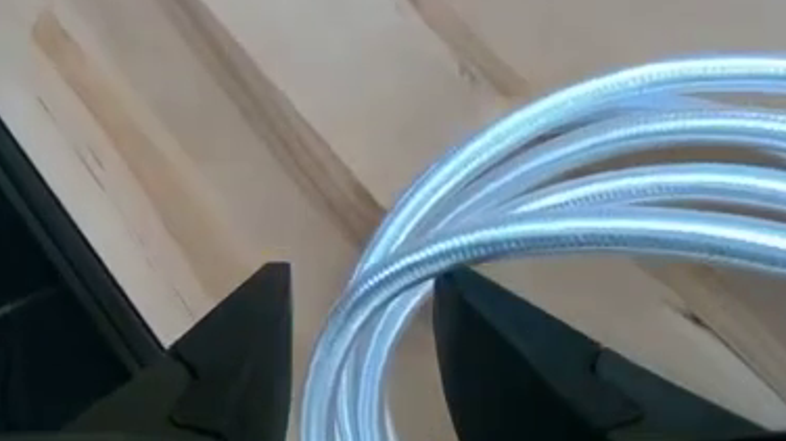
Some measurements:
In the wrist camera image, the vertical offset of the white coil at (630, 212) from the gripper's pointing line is 0.9cm up.
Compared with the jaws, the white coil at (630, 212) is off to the right.
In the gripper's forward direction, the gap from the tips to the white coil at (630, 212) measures 0.9cm.
